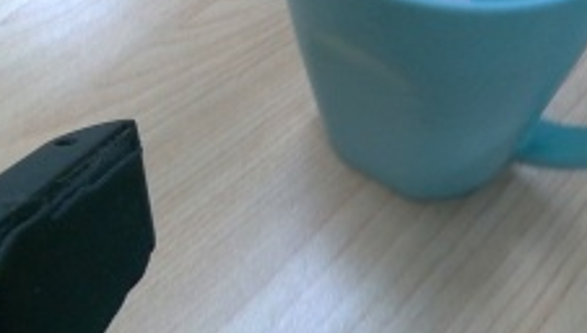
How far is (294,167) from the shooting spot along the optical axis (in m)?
0.203

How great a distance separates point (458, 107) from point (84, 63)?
16.0 cm

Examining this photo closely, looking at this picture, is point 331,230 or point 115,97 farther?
point 115,97

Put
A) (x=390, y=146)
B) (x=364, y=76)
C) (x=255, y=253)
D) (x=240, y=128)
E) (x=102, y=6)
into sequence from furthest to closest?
1. (x=102, y=6)
2. (x=240, y=128)
3. (x=255, y=253)
4. (x=390, y=146)
5. (x=364, y=76)

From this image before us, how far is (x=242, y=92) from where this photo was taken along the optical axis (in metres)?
0.221

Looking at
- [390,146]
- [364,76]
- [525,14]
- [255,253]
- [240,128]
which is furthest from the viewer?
[240,128]

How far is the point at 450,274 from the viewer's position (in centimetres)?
17.7

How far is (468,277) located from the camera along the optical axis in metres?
0.176

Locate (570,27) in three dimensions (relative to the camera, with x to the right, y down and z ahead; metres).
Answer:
(0.057, -0.029, 0.107)

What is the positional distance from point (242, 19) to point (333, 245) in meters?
0.107

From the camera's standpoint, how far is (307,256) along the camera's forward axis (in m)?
0.186

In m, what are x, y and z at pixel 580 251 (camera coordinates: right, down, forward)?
(0.095, 0.028, 0.175)

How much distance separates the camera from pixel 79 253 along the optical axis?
74 millimetres

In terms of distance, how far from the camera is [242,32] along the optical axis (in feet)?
0.771

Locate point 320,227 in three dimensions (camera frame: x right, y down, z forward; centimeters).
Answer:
(1.0, 2.0, 19.1)

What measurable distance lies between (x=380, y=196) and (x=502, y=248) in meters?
0.045

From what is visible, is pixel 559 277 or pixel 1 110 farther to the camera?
pixel 1 110

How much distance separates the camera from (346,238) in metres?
0.187

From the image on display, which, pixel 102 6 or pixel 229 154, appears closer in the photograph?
pixel 229 154

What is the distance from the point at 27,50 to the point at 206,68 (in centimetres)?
7.2

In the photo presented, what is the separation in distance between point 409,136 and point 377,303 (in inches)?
2.24

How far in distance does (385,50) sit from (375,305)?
89mm

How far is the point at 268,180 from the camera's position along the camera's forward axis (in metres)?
0.201
